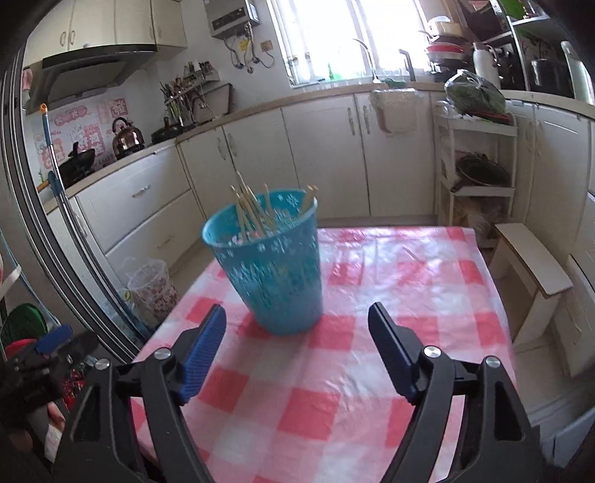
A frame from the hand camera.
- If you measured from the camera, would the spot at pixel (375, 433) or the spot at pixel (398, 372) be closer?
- the spot at pixel (398, 372)
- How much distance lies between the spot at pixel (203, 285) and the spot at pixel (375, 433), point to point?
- 37.6 centimetres
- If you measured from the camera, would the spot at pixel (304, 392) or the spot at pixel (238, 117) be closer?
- the spot at pixel (304, 392)
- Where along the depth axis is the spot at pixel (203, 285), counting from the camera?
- 41.1 centimetres
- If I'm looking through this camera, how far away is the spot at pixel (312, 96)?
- 92.9 centimetres
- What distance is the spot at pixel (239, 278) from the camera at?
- 22.9 centimetres
